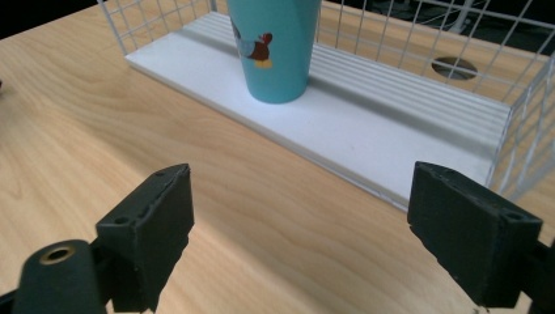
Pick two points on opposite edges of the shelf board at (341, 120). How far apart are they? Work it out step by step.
Real size ~ 39.3 cm
Opposite edges: (132, 53), (489, 167)
Apparent size = sqrt((489 - 132)**2 + (167 - 53)**2) = 375 px
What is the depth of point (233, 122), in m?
0.285
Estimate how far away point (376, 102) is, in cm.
27.5
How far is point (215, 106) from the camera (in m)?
0.289
